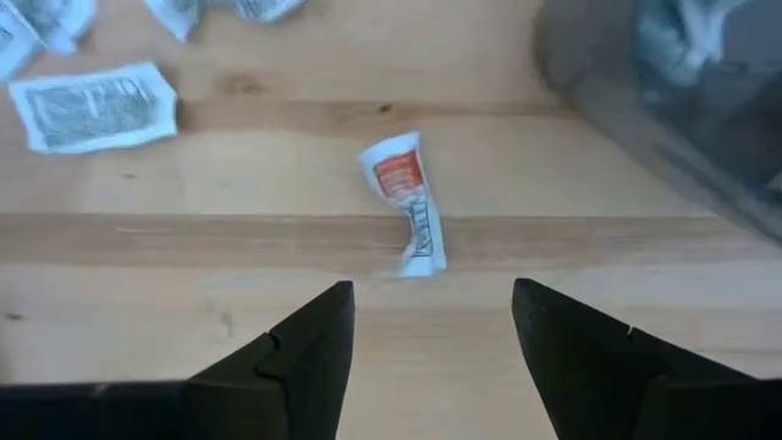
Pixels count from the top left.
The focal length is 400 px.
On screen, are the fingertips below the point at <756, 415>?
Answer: no
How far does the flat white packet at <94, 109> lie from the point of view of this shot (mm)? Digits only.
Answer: 153
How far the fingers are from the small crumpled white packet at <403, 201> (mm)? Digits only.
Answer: 65
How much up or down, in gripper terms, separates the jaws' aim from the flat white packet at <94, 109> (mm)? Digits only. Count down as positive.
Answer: -46
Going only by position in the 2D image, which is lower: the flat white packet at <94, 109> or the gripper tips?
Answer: the gripper tips
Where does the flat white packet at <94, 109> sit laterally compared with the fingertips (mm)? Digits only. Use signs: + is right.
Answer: -127
